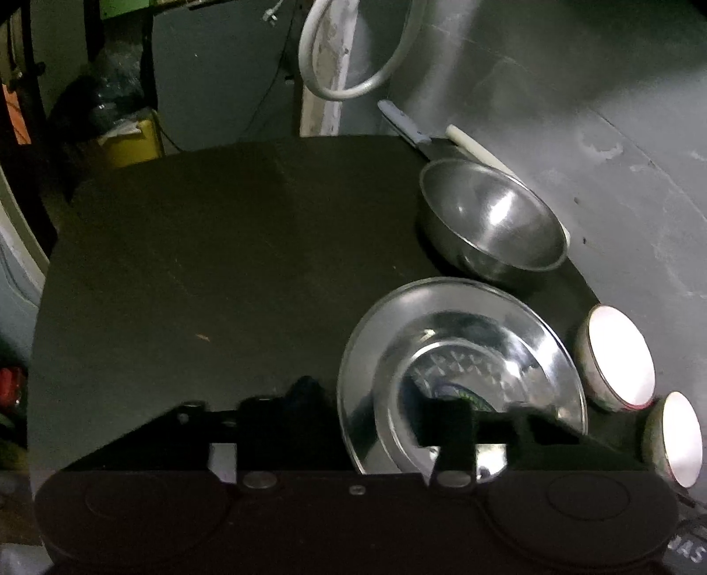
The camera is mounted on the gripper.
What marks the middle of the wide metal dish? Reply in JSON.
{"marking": "criss-cross embossed pattern"}
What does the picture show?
A dark table with two shiny metal dishes and two small white-lined bowls along its right side, with a black gripper in the foreground.
Which one is more in the foreground, the steel plate at pixel (464, 354) or the steel bowl at pixel (491, 217)?
the steel plate
Give me the depth of the dark desk at pixel (199, 266). No need to be exact.
approx. 233mm
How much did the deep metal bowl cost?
Can't tell from the photo.
how far is the spot at (320, 170) from the spot at (431, 344) in real life
No need to be exact.
approx. 225mm
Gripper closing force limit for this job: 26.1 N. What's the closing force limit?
The closing force limit is 26.1 N.
